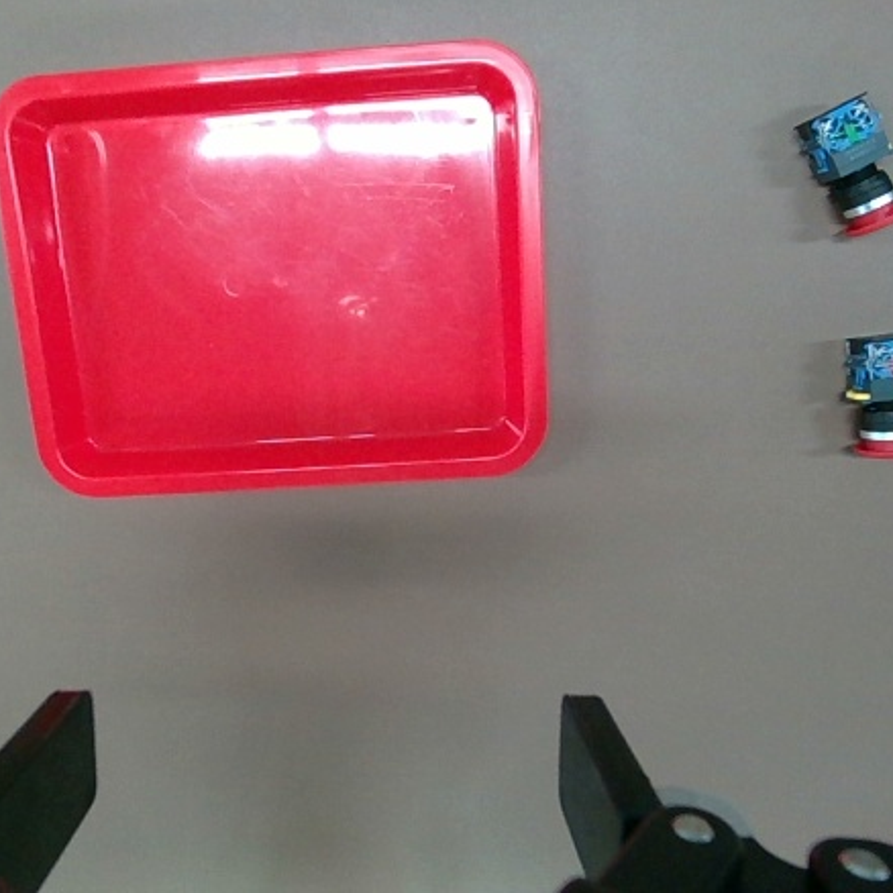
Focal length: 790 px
will need to grip the tray, how wide is it
=> 33.4 cm
